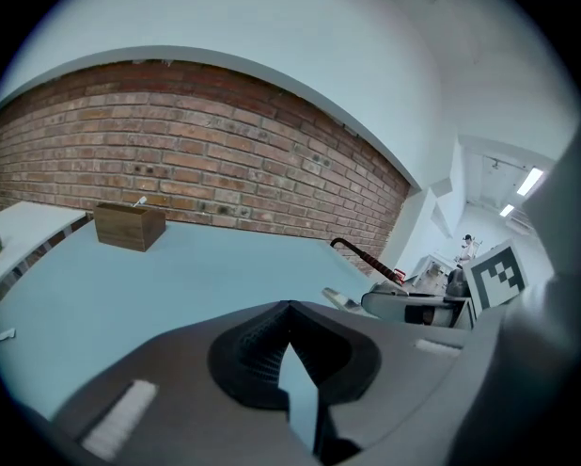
Q: i need the depth for point (185, 314)
I need it in m. Reply in plain English.
A: The distance from the camera to point (185, 314) comes out to 0.214 m.
Q: table visible? Write 1 for yes and 0 for no.
A: 1
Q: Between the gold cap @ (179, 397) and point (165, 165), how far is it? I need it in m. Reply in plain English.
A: I can't tell, because I don't see any gold cap.
